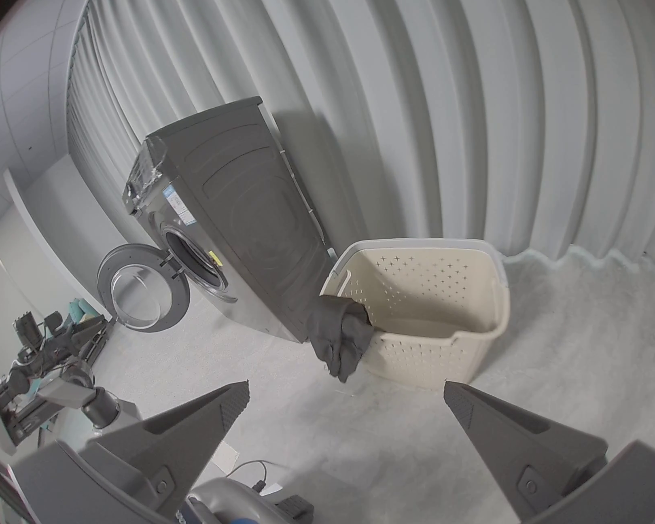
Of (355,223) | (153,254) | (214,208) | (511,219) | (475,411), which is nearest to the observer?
(475,411)

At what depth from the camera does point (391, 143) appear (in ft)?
2.269

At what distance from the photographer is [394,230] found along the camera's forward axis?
3.153 feet

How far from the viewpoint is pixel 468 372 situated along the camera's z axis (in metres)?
0.360

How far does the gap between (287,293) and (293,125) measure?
2.135 feet

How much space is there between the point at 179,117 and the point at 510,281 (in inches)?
68.75

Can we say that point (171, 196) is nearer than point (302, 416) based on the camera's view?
Yes

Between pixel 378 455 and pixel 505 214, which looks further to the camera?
pixel 505 214

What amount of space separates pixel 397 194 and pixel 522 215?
1.636ft

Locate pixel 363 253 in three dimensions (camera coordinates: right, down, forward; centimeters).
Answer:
(10.0, -2.6, 58.9)

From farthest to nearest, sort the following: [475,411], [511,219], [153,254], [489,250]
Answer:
[153,254]
[511,219]
[489,250]
[475,411]

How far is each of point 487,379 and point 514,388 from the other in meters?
0.083

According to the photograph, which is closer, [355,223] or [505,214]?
[505,214]

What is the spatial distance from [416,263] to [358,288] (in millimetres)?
181

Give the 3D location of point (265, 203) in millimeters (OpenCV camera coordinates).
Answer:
(-195, -184, 645)

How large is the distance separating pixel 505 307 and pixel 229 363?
1.064 meters

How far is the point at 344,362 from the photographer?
43.7 cm

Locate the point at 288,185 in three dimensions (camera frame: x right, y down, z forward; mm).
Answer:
(-140, -270, 725)

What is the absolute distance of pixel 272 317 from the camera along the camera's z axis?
0.707 metres

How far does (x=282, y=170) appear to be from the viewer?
0.701 metres

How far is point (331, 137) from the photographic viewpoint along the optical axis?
0.743 metres

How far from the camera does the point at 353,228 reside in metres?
1.044

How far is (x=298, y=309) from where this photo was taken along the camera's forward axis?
2.534 feet
